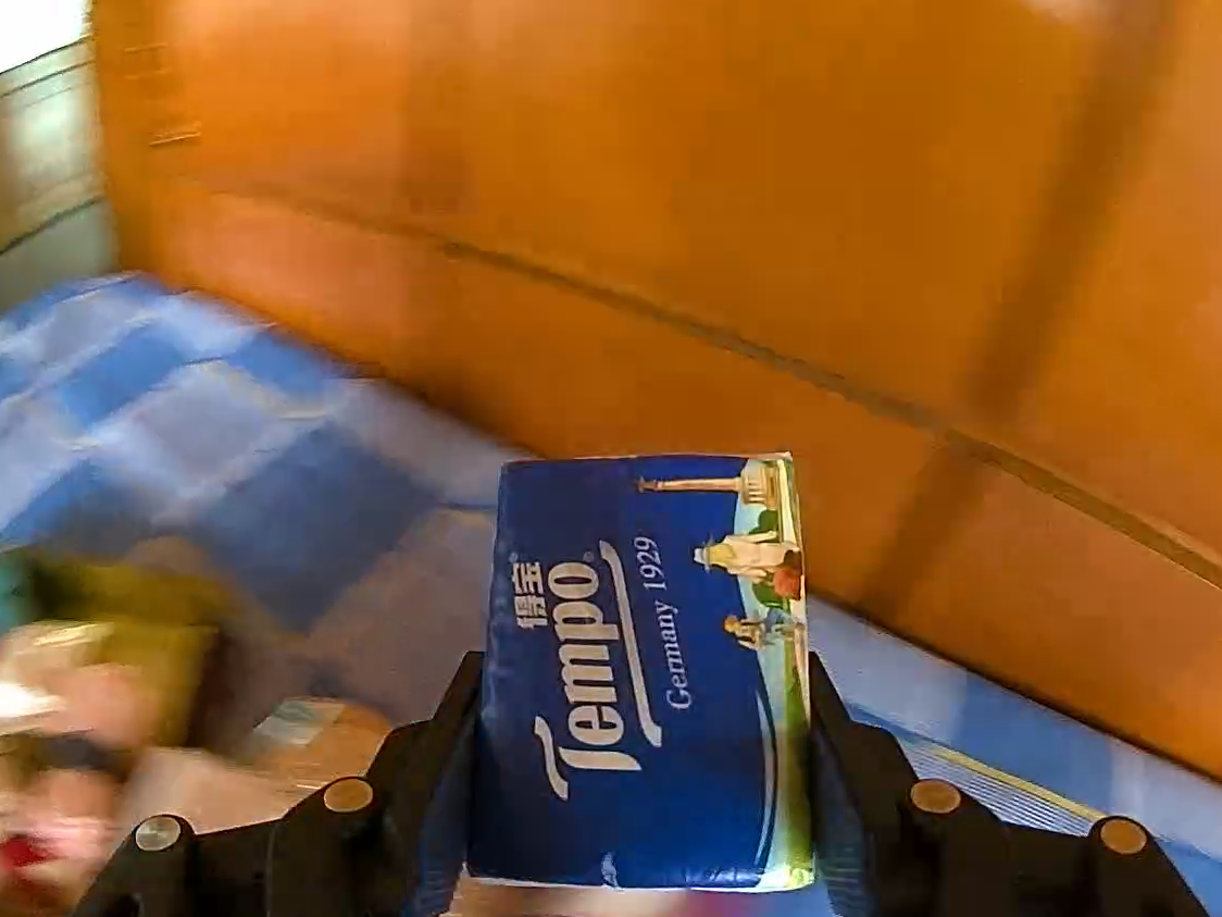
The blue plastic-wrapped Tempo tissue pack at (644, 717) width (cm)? 4.8 centimetres
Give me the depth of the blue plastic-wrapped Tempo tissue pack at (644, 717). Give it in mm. 92 millimetres
